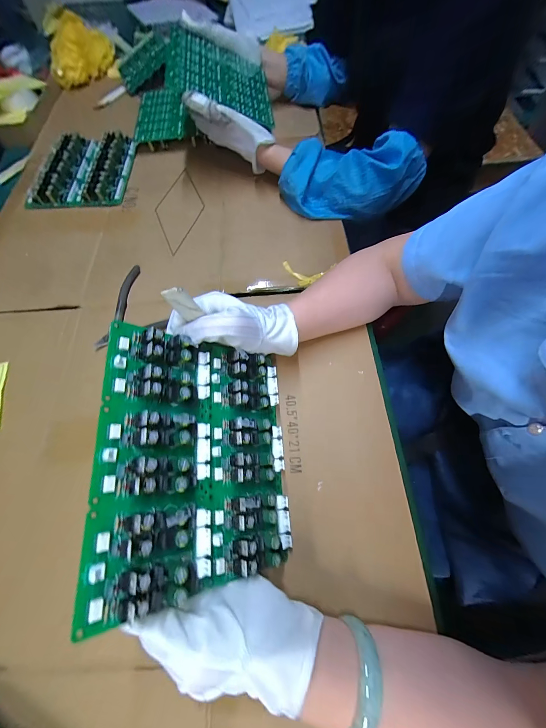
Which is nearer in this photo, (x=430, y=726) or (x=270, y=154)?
(x=430, y=726)

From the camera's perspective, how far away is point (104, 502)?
0.194 meters

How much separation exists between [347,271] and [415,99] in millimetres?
548

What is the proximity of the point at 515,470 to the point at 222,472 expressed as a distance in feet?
0.933

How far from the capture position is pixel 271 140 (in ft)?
1.560

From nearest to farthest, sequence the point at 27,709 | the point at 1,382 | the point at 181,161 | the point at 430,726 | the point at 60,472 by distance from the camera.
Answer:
the point at 430,726 → the point at 27,709 → the point at 60,472 → the point at 1,382 → the point at 181,161

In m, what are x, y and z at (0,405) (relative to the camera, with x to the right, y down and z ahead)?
(-0.344, 0.052, 0.357)

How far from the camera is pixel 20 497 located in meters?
0.323

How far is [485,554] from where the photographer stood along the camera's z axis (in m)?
0.367

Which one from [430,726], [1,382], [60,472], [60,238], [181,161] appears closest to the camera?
[430,726]

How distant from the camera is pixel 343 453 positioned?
0.319m

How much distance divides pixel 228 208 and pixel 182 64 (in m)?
0.225

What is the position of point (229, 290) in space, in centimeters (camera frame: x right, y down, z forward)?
(-6.5, -10.9, 41.9)

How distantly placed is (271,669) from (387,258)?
402 millimetres

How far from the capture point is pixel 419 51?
458 millimetres

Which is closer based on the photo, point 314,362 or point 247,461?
point 247,461

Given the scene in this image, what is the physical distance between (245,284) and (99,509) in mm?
331

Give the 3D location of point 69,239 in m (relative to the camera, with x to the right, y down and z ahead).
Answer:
(-0.343, -0.209, 0.476)

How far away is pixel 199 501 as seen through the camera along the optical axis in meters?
0.239

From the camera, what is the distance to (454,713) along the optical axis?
0.646ft

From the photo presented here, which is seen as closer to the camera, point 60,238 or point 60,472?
point 60,472

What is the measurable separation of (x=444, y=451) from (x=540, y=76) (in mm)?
2327

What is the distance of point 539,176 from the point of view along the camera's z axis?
20.5cm
